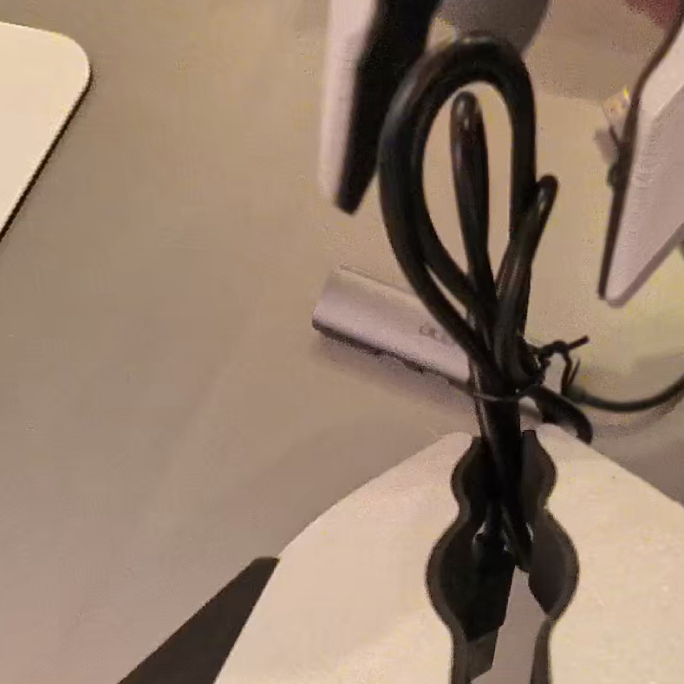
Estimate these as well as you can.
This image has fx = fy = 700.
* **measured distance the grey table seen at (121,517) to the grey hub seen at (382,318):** 13 cm
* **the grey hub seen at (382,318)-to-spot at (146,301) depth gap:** 5 cm
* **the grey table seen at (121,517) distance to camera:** 29 cm
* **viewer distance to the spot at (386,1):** 12 cm
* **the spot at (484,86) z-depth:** 37 cm
